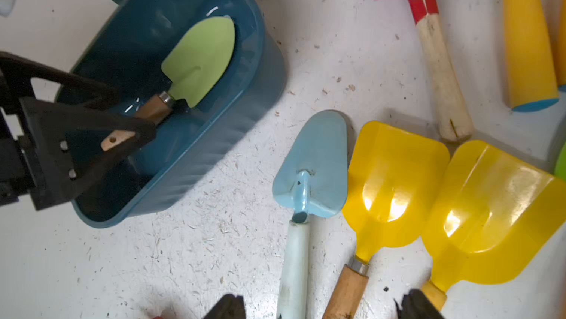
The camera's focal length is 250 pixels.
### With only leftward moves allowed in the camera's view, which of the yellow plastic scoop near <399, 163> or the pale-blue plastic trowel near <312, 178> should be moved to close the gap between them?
the yellow plastic scoop

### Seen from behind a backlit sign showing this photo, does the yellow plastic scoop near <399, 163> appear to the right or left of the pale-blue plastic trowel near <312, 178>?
left

